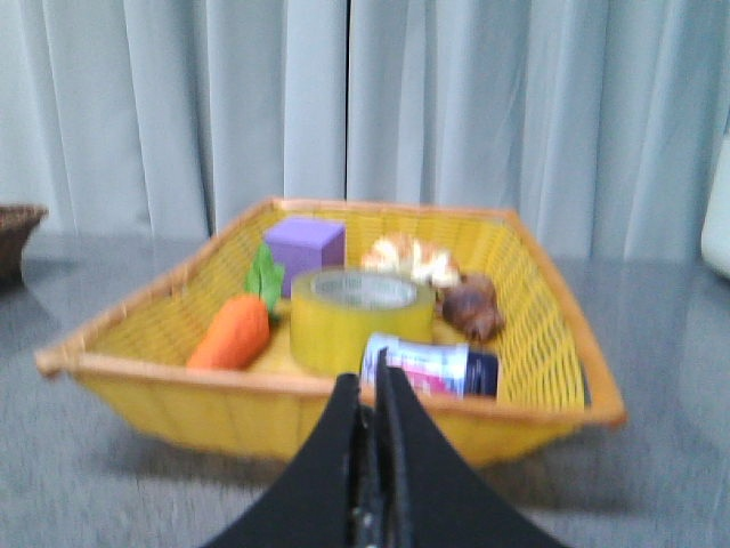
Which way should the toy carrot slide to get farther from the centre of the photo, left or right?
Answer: left
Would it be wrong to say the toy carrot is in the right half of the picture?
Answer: yes
